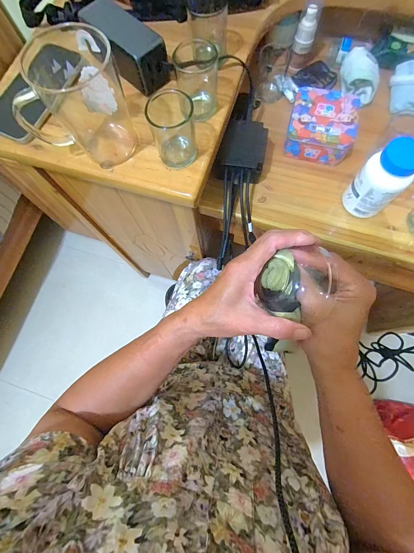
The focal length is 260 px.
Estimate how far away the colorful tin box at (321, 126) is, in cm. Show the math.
Edges: (330, 90), (318, 163)
True size ≈ 12.1 cm
Size in pixels = sqrt((330 - 318)^2 + (163 - 90)^2) = 74 px
Distance = focal length * true size / size in pixels = 260 * 12.1 / 74 = 42.5 cm
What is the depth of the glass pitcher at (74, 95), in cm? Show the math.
Edges: (94, 27), (95, 162)
True size ≈ 15.9 cm
Size in pixels = sqrt((95 - 94)^2 + (162 - 27)^2) = 135 px
Distance = focal length * true size / size in pixels = 260 * 15.9 / 135 = 30.6 cm
